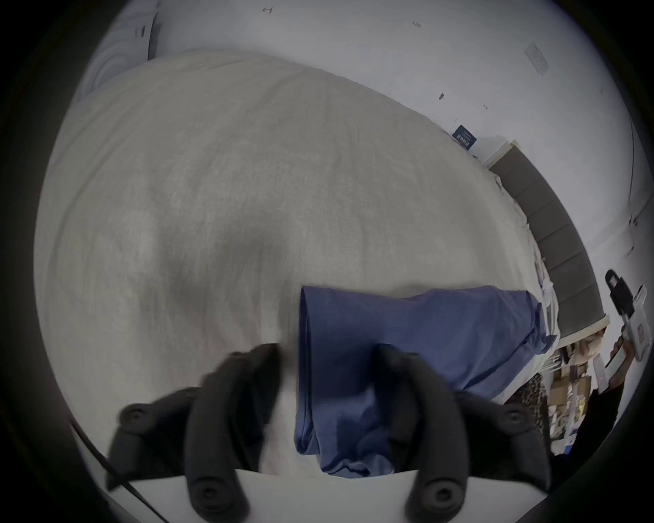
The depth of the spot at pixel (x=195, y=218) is 12.0 cm.
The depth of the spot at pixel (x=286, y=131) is 20.0 cm.
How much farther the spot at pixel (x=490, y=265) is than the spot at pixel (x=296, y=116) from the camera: 5.0 cm.
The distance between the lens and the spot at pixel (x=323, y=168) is 19.3 cm.
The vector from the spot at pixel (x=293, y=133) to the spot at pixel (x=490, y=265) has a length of 38.7 cm.
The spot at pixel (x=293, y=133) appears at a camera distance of 20.3 cm.
